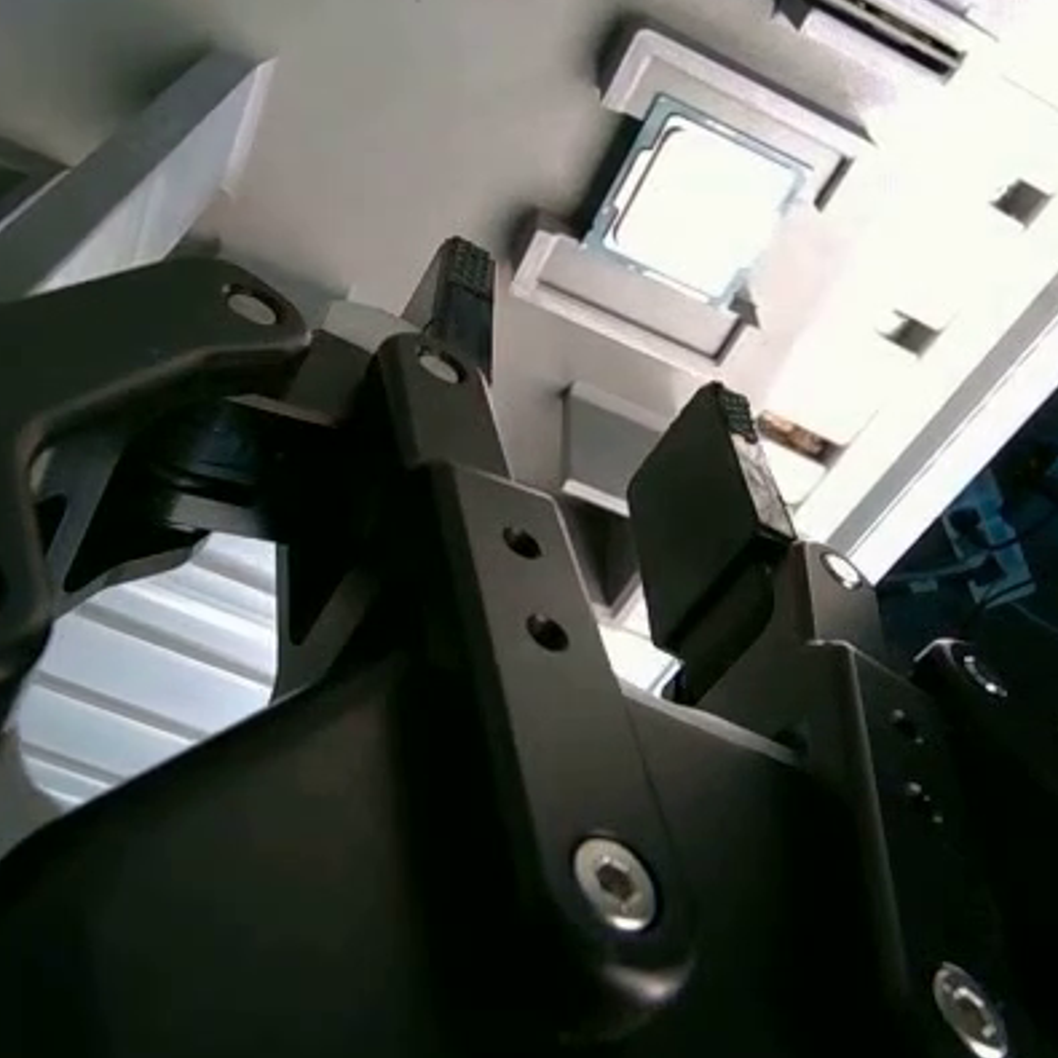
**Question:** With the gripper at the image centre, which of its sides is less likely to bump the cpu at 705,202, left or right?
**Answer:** left

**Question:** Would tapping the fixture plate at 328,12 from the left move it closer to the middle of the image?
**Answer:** yes

